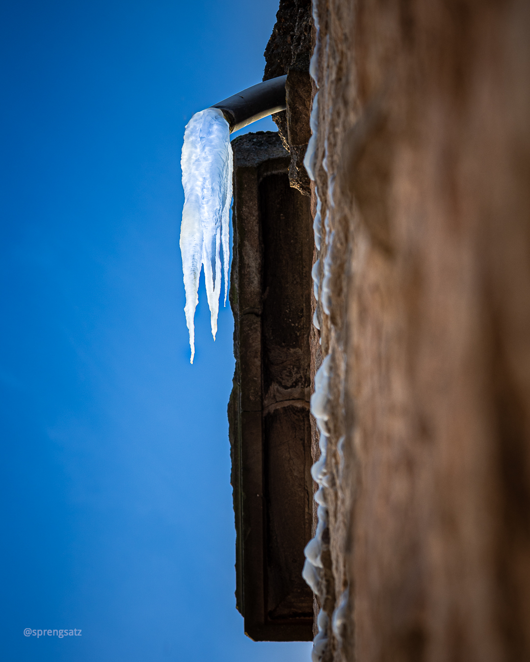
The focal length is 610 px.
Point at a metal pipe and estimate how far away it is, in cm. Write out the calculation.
Position in the image: (253, 102)
Edges: (225, 116), (285, 88)
Apparent size = √((285 - 225)² + (116 - 88)²) = 66 px
Real size ≈ 15.2 cm
Depth = focal length · real size / apparent size = 610 · 15.2 / 66 = 140.5 cm
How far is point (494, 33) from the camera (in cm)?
47.4
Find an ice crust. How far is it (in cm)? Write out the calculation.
Position in the image: (206, 211)
Edges: (192, 362), (208, 108)
Apparent size = √((208 - 192)² + (362 - 108)²) = 255 px
Real size ≈ 55.4 cm
Depth = focal length · real size / apparent size = 610 · 55.4 / 255 = 132.5 cm
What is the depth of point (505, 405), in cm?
47.1
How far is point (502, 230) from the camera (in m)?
0.471
